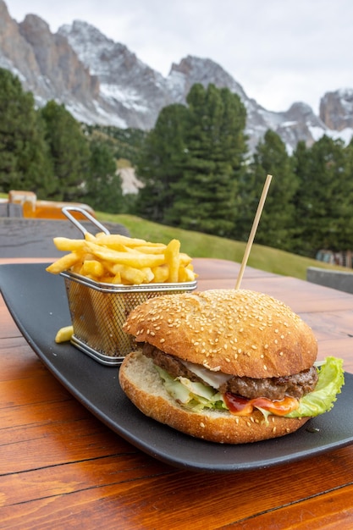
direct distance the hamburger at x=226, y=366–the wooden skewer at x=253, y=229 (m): 0.12
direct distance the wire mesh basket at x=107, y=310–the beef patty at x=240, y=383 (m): 0.14
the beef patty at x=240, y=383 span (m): 0.10
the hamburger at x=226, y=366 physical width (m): 0.13
